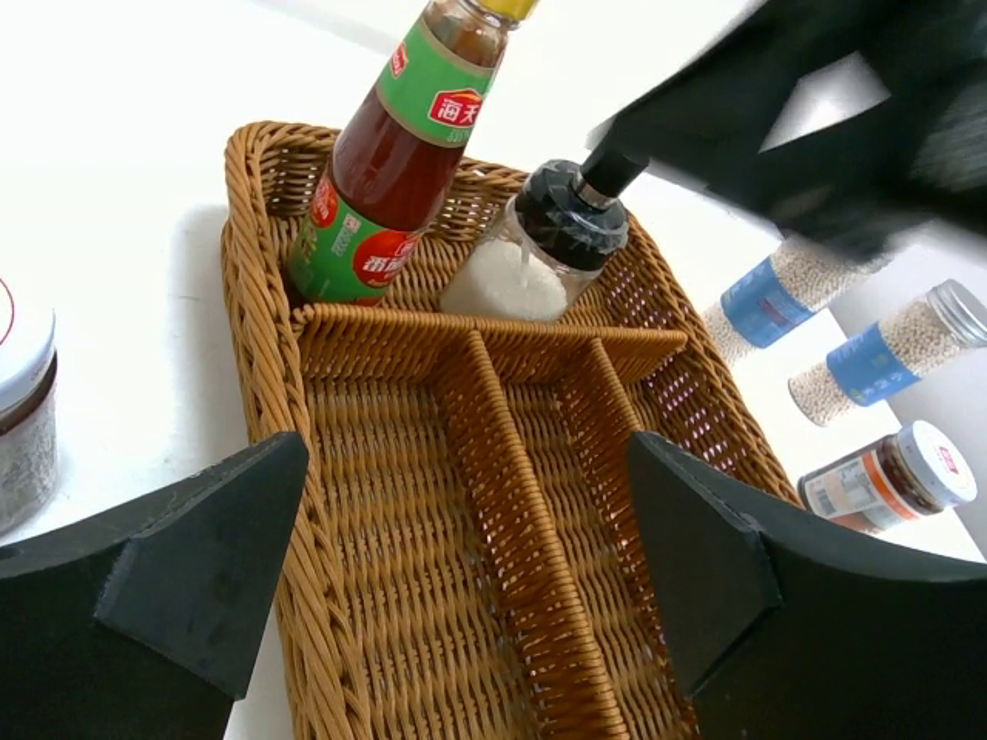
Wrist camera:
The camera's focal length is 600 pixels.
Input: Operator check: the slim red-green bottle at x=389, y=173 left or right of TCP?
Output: left
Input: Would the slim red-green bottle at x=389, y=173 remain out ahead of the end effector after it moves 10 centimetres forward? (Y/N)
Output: Y.
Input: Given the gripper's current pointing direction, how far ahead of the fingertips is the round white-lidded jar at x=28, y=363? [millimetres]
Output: 19
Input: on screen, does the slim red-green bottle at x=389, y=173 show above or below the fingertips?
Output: Above.
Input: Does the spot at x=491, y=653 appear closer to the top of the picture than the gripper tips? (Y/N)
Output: N.
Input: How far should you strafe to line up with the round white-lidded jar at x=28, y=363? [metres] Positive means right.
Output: -0.113
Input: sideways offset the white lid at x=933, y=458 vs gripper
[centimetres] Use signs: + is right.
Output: 31.2
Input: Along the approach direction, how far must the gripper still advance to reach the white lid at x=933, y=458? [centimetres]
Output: 13.3
